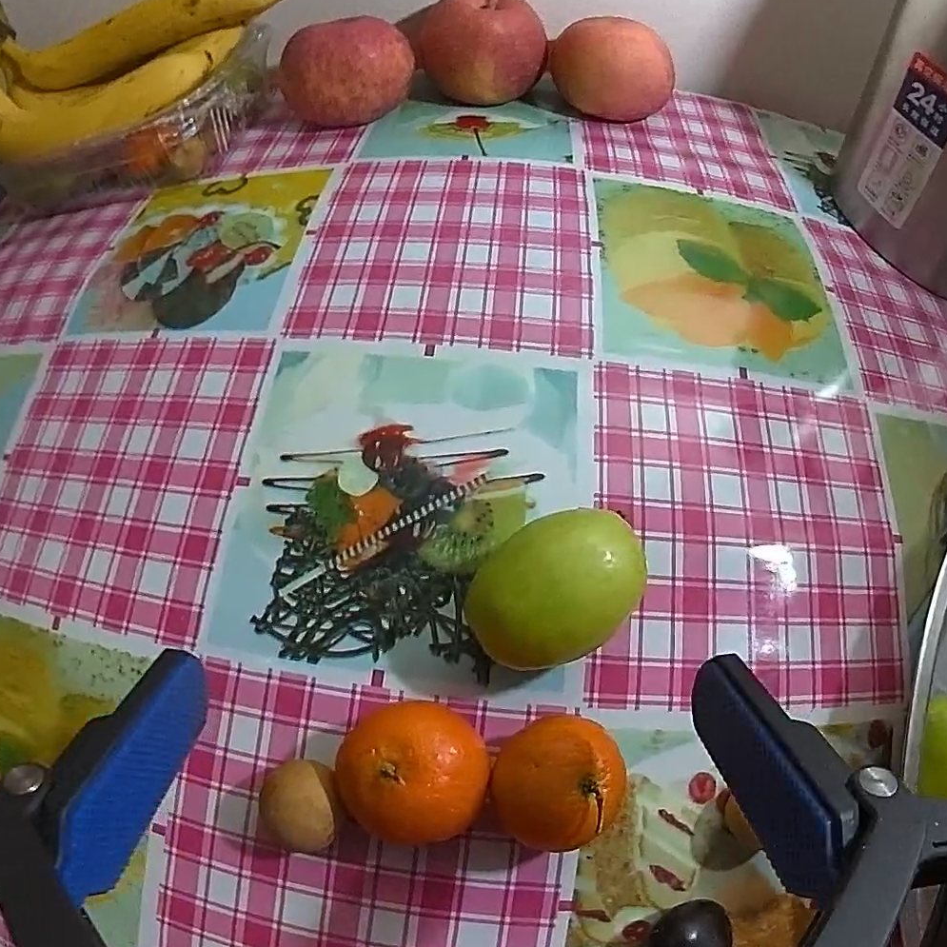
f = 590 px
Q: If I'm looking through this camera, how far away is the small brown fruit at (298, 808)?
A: 13.4 cm
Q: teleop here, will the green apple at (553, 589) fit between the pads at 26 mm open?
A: no
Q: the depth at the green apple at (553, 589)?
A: 14.3 cm
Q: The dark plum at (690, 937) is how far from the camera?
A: 11.2 cm
